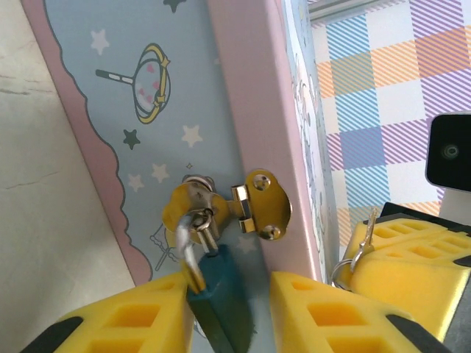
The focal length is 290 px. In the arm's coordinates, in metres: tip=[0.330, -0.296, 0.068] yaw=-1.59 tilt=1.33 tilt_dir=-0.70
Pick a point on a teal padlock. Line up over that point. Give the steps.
Teal padlock: pixel (221, 297)
Where the gripper would land: (233, 286)
Gap right in the picture ~ -0.016 m
Gap up in the picture ~ -0.003 m
Picture right, in the arm's axes = (cos(yaw), sin(yaw)) = (cos(-1.59), sin(-1.59)) = (-0.019, -1.000)
Picture up, in the arm's axes = (-sin(yaw), cos(yaw)) = (1.000, -0.019)
Move = gap right * picture right + gap up * picture up = -0.016 * (-0.019, -1.000) + (-0.003) * (1.000, -0.019) = (-0.003, 0.016) m
New position = tip + move = (0.330, -0.296) + (-0.003, 0.016) = (0.327, -0.280) m
Length of the move = sqrt((-0.003)**2 + 0.016**2) = 0.016 m
Already lined up (within 0.02 m)? 0.016 < 0.02, so yes
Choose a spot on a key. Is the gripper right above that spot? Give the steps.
Key: pixel (369, 240)
Where the gripper would land: (233, 286)
Gap right in the picture ~ 0.037 m
Gap up in the picture ~ 0.018 m
Picture right, in the arm's axes = (cos(yaw), sin(yaw)) = (cos(-1.59), sin(-1.59)) = (-0.019, -1.000)
Picture up, in the arm's axes = (-sin(yaw), cos(yaw)) = (1.000, -0.019)
Move = gap right * picture right + gap up * picture up = 0.037 * (-0.019, -1.000) + 0.018 * (1.000, -0.019) = (0.017, -0.037) m
New position = tip + move = (0.330, -0.296) + (0.017, -0.037) = (0.347, -0.333) m
Length of the move = sqrt(0.017**2 + (-0.037)**2) = 0.041 m
Lined up (within 0.02 m)? 0.041 >= 0.02, so no
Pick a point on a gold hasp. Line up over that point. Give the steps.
Gold hasp: pixel (262, 207)
Where the gripper would land: (233, 286)
Gap right in the picture ~ -0.016 m, ignoring height (the point only appears right of the landing spot because of the viewpoint)
Gap up in the picture ~ 0.020 m
Picture right, in the arm's axes = (cos(yaw), sin(yaw)) = (cos(-1.59), sin(-1.59)) = (-0.019, -1.000)
Picture up, in the arm's axes = (-sin(yaw), cos(yaw)) = (1.000, -0.019)
Move = gap right * picture right + gap up * picture up = -0.016 * (-0.019, -1.000) + 0.020 * (1.000, -0.019) = (0.020, 0.016) m
New position = tip + move = (0.330, -0.296) + (0.020, 0.016) = (0.350, -0.280) m
Length of the move = sqrt(0.020**2 + 0.016**2) = 0.026 m
Already lined up (within 0.02 m)? 0.026 >= 0.02, so no
